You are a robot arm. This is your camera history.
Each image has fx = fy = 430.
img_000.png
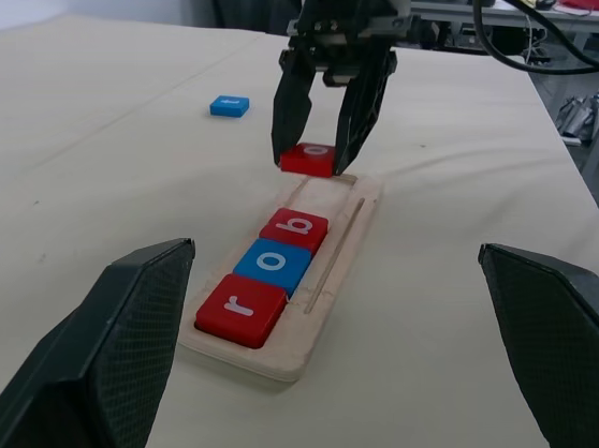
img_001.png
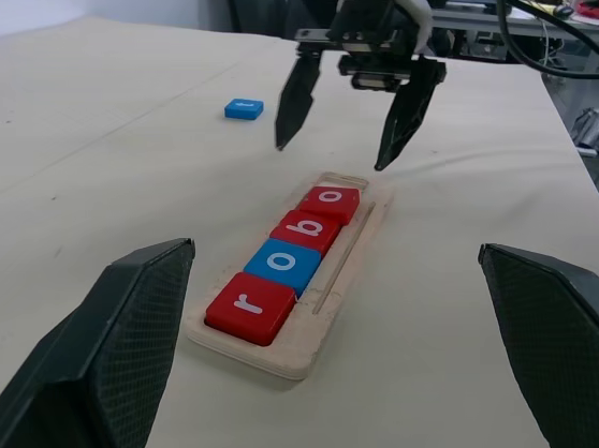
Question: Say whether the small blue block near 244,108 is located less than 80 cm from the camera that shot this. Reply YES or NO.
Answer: YES

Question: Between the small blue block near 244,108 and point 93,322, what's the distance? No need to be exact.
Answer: 37 cm

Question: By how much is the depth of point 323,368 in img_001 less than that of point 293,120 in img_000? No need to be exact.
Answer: 6 cm

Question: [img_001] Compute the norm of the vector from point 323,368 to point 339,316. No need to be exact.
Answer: 3 cm

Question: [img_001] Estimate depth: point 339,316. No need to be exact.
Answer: 20 cm

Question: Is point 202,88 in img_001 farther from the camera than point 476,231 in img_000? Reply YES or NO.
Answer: YES

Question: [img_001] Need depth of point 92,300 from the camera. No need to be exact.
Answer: 7 cm

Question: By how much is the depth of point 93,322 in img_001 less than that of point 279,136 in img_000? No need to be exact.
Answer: 17 cm

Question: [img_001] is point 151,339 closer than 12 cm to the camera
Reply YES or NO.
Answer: YES

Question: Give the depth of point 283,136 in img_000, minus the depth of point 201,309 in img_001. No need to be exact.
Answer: 4 cm

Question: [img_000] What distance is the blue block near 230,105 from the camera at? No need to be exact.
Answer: 41 cm

